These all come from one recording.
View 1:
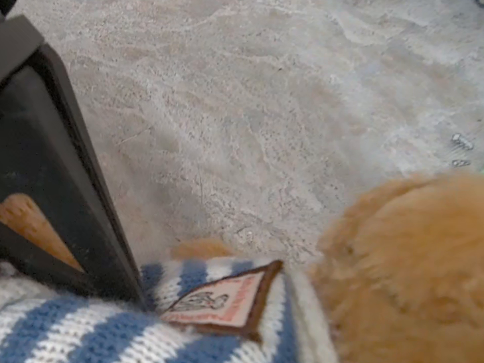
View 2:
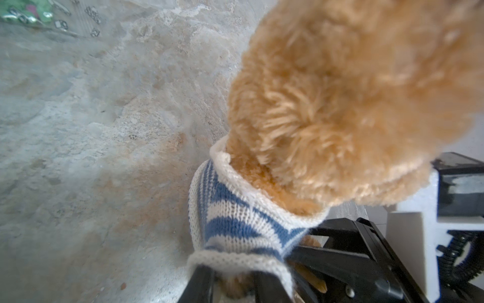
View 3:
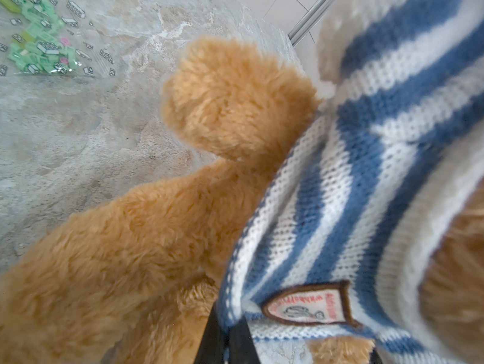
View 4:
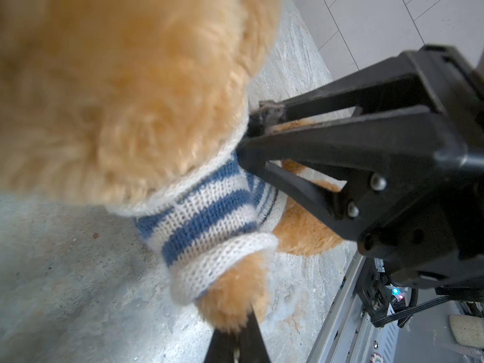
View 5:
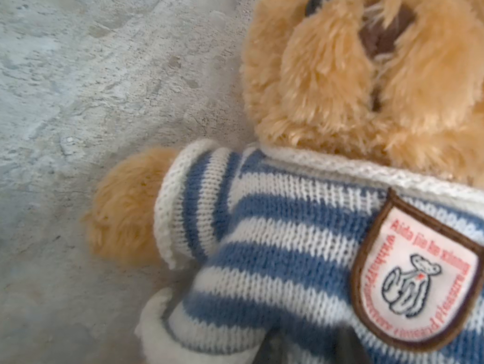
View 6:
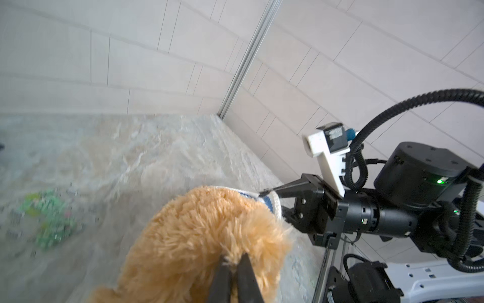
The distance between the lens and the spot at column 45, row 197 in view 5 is 14.5 centimetres.
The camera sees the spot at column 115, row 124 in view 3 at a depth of 19.4 centimetres.
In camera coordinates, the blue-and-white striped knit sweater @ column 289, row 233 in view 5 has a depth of 9.1 centimetres.
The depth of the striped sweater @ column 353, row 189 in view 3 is 6.2 centimetres.
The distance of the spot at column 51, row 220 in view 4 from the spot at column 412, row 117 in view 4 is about 19.9 centimetres.
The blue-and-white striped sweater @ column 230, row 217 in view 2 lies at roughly 7.9 centimetres from the camera.
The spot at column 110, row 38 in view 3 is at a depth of 22.7 centimetres.
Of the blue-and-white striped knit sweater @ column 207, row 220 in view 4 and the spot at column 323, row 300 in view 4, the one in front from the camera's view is the blue-and-white striped knit sweater @ column 207, row 220 in view 4.
